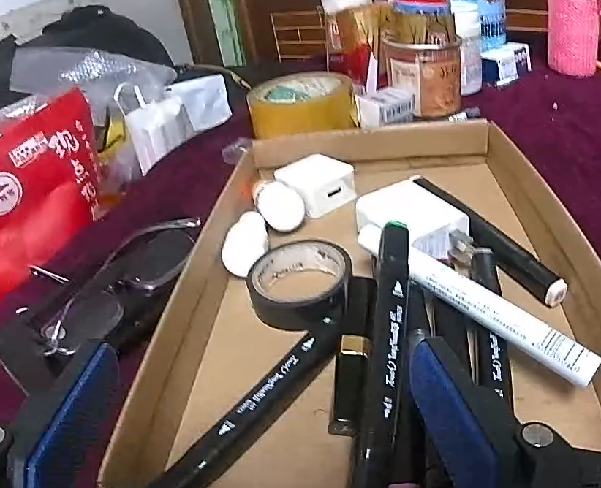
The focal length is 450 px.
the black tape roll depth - 261 mm
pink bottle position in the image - (x=575, y=31)
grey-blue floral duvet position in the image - No grey-blue floral duvet in view
